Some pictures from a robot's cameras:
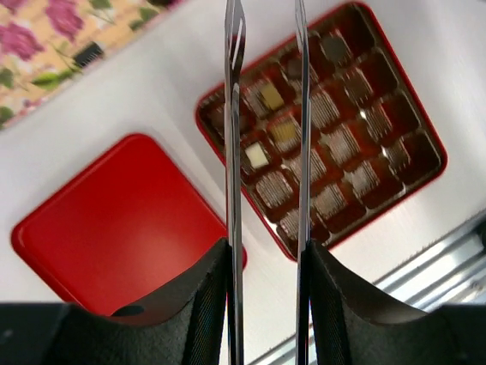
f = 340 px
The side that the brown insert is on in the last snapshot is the right.
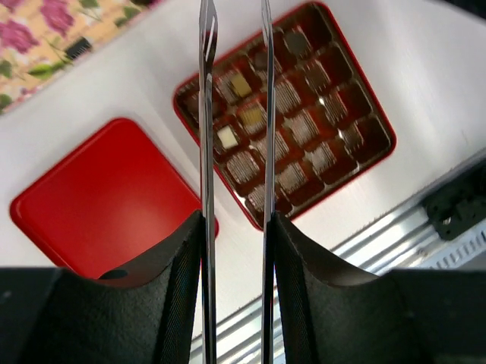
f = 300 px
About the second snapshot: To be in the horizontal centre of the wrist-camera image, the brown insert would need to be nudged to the left.
